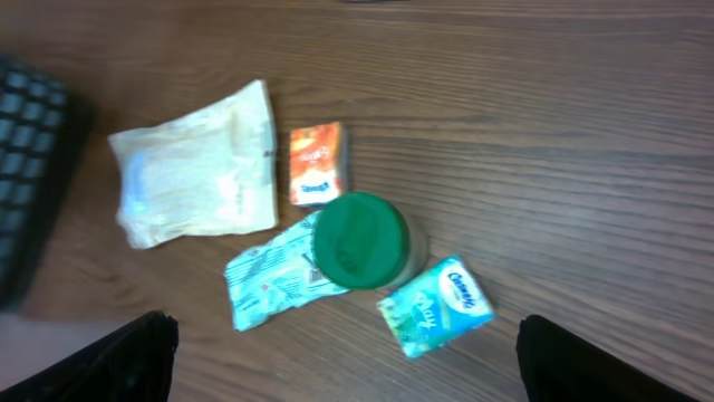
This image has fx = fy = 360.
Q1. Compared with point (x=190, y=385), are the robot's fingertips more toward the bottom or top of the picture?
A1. Top.

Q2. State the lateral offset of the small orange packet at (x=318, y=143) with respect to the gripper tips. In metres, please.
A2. 0.035 metres left.

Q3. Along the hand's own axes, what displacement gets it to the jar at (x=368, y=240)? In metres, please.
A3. 0.009 metres right, 0.053 metres down, 0.136 metres forward.

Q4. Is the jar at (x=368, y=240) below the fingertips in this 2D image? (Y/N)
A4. N.

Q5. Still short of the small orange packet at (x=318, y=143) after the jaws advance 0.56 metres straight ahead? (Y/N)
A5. N.

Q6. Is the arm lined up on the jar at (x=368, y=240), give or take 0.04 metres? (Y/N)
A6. N.

